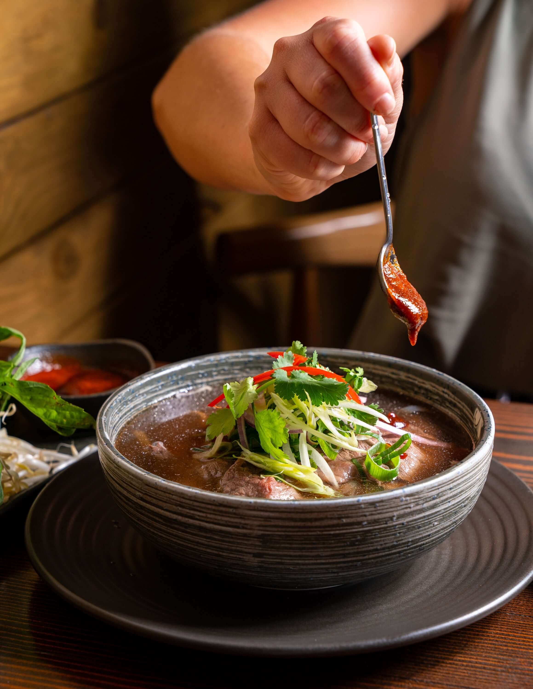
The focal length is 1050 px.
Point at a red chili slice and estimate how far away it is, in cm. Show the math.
Location: (307, 370)
Opposite edges: (207, 404), (342, 378)
Size in the image = √((342 − 207)² + (404 − 378)²) = 137 px
True size ≈ 6.9 cm
Depth = focal length × true size ÷ size in the image = 1050 × 6.9 ÷ 137 = 52.9 cm
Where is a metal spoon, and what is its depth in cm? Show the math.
Location: (387, 257)
Opposite edges: (370, 114), (411, 344)
Size in the image = √((411 − 370)² + (344 − 114)²) = 234 px
True size ≈ 12.6 cm
Depth = focal length × true size ÷ size in the image = 1050 × 12.6 ÷ 234 = 56.5 cm
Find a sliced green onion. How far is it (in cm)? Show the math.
Location: (289, 471)
Opposite edges: (243, 452), (333, 490)
Size in the image = √((333 − 243)² + (490 − 452)²) = 98 px
True size ≈ 4.6 cm
Depth = focal length × true size ÷ size in the image = 1050 × 4.6 ÷ 98 = 49.3 cm
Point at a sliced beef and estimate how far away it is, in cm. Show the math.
Location: (255, 484)
Opposite edges: (223, 476), (300, 496)
Size in the image = √((300 − 223)² + (496 − 476)²) = 80 px
True size ≈ 3.7 cm
Depth = focal length × true size ÷ size in the image = 1050 × 3.7 ÷ 80 = 48.6 cm
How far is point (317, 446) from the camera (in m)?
0.514
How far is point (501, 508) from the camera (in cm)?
54.0
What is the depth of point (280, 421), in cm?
49.5
